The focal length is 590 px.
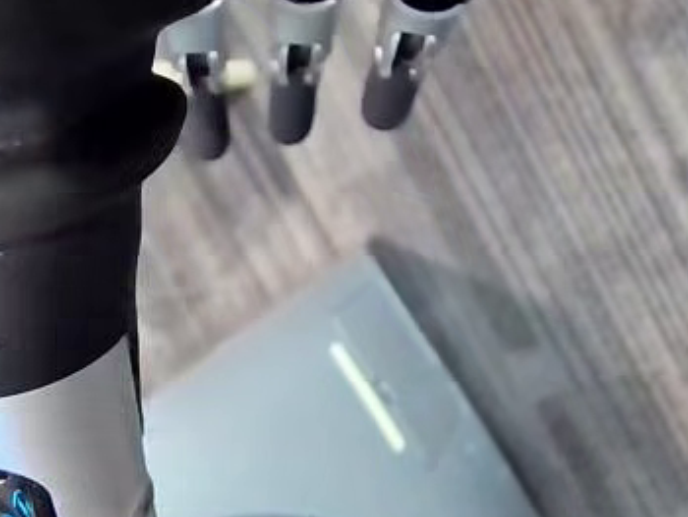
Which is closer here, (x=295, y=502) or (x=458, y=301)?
(x=295, y=502)

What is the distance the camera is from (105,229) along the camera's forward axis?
56mm

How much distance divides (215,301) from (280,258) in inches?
4.77

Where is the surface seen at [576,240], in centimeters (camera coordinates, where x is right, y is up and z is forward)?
(18.5, 1.5, 49.5)

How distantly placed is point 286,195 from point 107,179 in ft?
1.834

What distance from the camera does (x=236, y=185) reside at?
63.1cm

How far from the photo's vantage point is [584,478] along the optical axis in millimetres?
559

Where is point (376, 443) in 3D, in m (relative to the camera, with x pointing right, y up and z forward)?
(0.022, -0.133, 0.433)

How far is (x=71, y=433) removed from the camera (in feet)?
0.204

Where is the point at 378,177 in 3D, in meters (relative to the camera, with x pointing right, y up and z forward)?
(0.030, 0.075, 0.553)

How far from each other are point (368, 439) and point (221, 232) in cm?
32.4

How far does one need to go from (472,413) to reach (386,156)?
0.807ft

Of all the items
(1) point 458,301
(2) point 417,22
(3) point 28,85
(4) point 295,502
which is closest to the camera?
(3) point 28,85

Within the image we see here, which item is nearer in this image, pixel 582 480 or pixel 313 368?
pixel 313 368

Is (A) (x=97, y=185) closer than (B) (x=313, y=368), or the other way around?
(A) (x=97, y=185)

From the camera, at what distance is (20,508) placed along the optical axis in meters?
0.063

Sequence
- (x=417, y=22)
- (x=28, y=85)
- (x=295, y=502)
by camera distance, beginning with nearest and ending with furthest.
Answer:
(x=28, y=85), (x=417, y=22), (x=295, y=502)

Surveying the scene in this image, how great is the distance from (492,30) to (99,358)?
47.3 cm

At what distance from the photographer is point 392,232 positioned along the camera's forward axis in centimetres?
56.5

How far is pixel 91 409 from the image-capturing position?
6.3 centimetres

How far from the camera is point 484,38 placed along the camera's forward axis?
477mm

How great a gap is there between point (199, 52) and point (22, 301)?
11.4 centimetres

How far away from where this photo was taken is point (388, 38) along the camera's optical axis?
14.6cm
